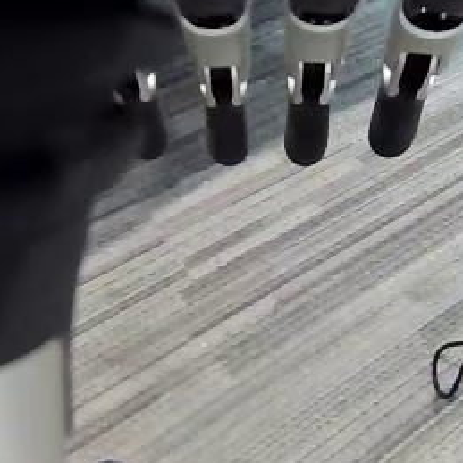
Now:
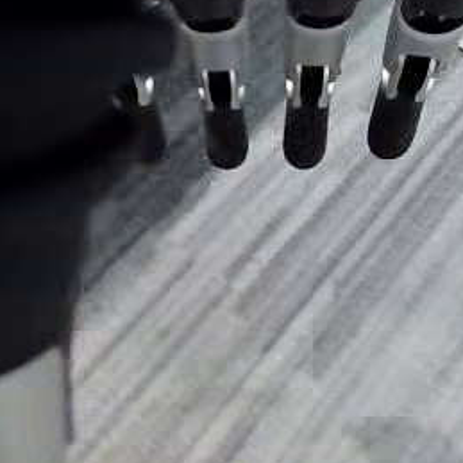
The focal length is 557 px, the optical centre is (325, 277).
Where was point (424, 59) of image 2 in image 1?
on the gripper
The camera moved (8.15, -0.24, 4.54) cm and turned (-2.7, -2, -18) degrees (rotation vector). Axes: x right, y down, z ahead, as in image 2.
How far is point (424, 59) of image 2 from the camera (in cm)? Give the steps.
Match in image 1: it moves with the camera, so can't triangulate
Depth by eye ≈ 15.1 cm
